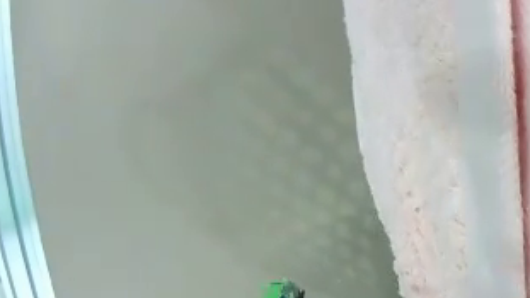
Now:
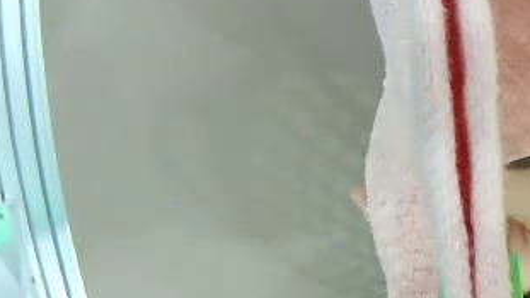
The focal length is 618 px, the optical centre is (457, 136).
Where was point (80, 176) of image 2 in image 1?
[49, 172]
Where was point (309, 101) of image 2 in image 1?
[269, 99]
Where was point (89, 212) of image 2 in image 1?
[57, 208]
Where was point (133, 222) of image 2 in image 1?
[100, 217]
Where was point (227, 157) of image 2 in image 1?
[191, 153]
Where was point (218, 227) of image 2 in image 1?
[183, 221]
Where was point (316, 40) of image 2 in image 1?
[276, 40]
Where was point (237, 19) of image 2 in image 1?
[201, 20]
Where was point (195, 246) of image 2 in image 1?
[160, 240]
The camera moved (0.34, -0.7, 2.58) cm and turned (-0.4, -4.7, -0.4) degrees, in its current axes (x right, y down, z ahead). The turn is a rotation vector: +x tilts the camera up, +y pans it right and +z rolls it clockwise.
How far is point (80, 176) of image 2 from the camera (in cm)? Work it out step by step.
Match in image 1: (49, 172)
Lens distortion: too large to triangulate
Depth by eye ≈ 44.6 cm
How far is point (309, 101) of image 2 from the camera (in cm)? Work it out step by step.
Match in image 1: (269, 99)
Lens distortion: too large to triangulate
Depth by eye ≈ 47.4 cm
